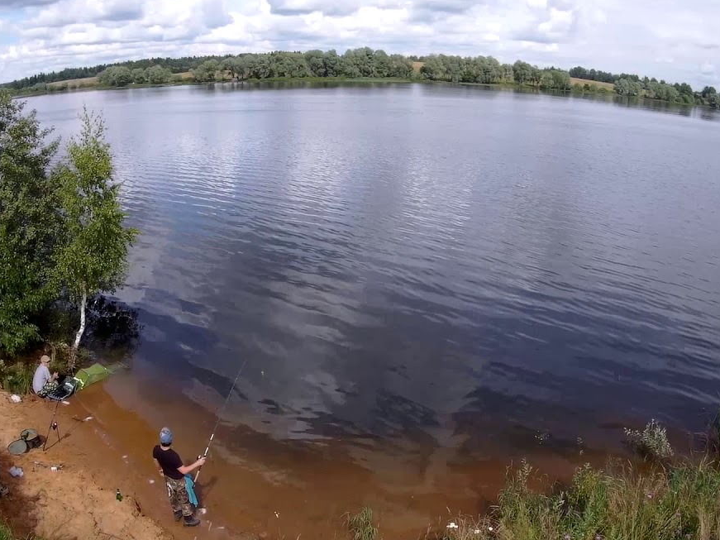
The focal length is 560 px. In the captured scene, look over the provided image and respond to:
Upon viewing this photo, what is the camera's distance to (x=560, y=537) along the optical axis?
1040cm

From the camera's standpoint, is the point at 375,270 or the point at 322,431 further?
the point at 375,270

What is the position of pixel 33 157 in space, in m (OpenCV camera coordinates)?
(-11.41, -3.95, 20.49)

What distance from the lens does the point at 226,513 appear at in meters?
13.9

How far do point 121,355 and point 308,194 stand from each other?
912 inches

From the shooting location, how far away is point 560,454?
16493 mm

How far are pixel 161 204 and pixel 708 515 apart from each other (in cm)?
3779

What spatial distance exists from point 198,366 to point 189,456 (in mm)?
5352

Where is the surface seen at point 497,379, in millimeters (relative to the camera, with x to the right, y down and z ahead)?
(5015, 3971, 20258)

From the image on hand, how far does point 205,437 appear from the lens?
17102mm

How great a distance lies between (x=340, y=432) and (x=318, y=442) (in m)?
0.85

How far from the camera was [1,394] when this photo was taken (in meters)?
18.0

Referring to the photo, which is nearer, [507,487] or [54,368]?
[507,487]

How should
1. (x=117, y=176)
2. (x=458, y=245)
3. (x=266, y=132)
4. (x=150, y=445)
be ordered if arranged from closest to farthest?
1. (x=150, y=445)
2. (x=458, y=245)
3. (x=117, y=176)
4. (x=266, y=132)

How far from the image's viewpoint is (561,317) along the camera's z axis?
24.5 m

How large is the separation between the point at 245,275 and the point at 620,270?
65.1ft

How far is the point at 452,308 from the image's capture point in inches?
993

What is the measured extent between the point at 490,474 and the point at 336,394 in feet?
19.5

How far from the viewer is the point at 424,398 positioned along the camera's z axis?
19.2 m

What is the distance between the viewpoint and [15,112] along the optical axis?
2037cm

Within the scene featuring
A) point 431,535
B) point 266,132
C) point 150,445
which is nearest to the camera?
point 431,535

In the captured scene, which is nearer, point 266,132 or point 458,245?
point 458,245

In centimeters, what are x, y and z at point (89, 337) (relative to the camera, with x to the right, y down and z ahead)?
(-1075, 270, 2320)
